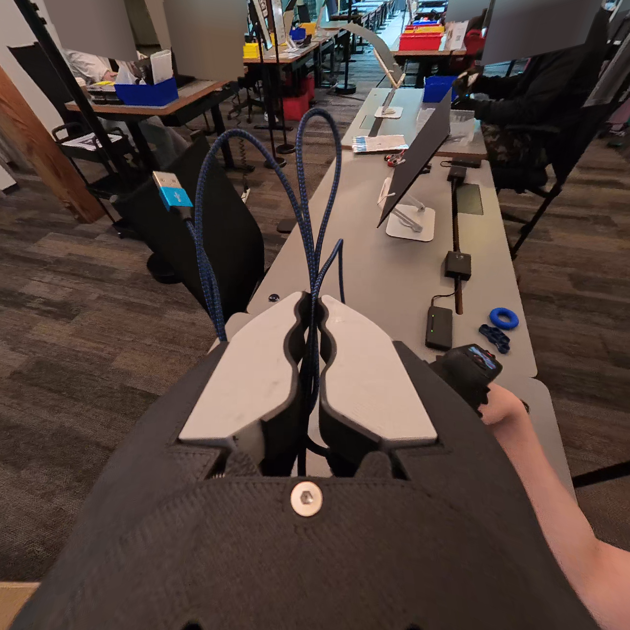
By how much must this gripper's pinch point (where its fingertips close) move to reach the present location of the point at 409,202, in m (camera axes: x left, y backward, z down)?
(-0.392, -0.957, -0.457)

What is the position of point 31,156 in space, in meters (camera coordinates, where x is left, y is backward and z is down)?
(2.056, -1.916, -1.150)

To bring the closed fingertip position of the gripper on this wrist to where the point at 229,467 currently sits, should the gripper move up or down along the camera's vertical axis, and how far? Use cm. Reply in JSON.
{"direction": "down", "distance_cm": 4.3}

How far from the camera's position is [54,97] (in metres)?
1.971

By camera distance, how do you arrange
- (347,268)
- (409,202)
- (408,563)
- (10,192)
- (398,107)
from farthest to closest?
1. (10,192)
2. (398,107)
3. (409,202)
4. (347,268)
5. (408,563)

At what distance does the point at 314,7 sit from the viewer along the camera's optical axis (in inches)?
180.58

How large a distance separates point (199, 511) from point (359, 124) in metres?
2.058

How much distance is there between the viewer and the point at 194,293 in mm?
753

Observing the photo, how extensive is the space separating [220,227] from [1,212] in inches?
127.04

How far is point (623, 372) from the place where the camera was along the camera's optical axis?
1.312 meters

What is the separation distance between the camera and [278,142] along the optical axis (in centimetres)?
339.2

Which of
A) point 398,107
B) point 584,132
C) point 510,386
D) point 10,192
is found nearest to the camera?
point 510,386

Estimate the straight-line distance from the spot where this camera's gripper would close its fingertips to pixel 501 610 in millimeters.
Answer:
121

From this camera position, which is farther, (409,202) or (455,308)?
(409,202)

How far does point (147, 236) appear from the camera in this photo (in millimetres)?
629

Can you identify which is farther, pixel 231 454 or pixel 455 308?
pixel 455 308

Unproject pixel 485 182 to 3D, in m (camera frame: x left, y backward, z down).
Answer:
(-0.765, -1.183, -0.594)

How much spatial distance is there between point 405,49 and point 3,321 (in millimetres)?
4147

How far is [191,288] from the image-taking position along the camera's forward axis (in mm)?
742

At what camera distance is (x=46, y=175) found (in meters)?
2.020

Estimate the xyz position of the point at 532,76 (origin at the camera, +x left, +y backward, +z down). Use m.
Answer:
(-1.058, -1.284, -1.160)

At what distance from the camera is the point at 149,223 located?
638 mm

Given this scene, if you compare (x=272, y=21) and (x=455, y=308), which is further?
(x=272, y=21)

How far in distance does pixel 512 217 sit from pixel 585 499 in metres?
1.735

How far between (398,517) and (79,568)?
0.181ft

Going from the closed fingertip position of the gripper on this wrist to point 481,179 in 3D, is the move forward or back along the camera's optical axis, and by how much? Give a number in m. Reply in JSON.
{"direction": "forward", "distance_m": 1.060}

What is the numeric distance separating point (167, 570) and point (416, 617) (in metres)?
0.038
